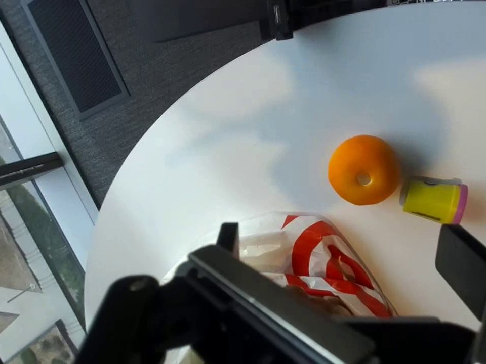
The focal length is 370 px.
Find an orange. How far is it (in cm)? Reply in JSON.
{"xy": [364, 169], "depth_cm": 38.2}
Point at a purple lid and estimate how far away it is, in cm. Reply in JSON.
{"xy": [461, 204], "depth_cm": 36.4}
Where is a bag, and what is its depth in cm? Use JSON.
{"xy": [316, 247], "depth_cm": 41.5}
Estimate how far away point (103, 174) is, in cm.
162.9
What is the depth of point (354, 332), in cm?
7.7
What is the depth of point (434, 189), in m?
0.384
